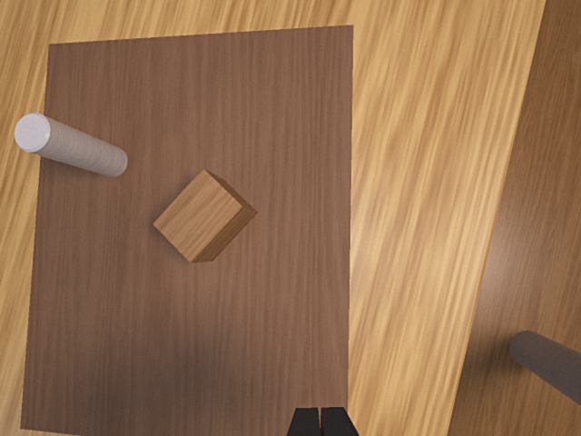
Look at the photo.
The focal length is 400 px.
To get the tool pointing straight at the cylinder at (68,145), which way do I go and by how much? I need it in meters. Leave out the unit. Count left and up as positive.
(0.141, 0.046)
How far up or down in the gripper frame must the TCP shift to be aligned with the block at (204,218)? I need it in meters. Leave out the unit. Use signs: + is up.
0.003
What's the straight-line gap from fingertip to pixel (154,290)? I need it in meters. Leave out the unit.
0.206
up/down in my cam frame to face pixel (399,128)
up
Check: the block at (204,218) lies to the left of the end effector? (yes/no)
Yes
I need to center on pixel (260,63). Shift left or right?
left
In the tool frame, what's the up-or-down component of the offset to pixel (260,63) from the tool axis? I need it in meters. Leave out the unit. Positive means up.
0.089
Pixel (399,128) — left of the gripper or not? (yes/no)
No
